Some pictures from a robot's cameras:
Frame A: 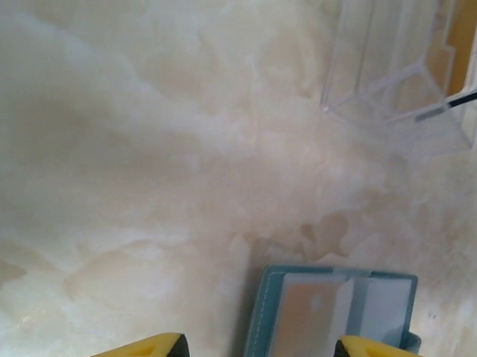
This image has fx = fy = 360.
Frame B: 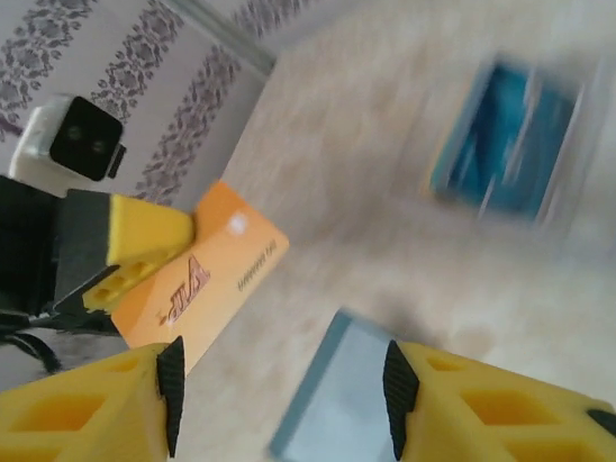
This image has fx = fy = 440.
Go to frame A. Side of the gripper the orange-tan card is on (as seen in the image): right
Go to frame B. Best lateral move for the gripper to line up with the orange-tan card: left.
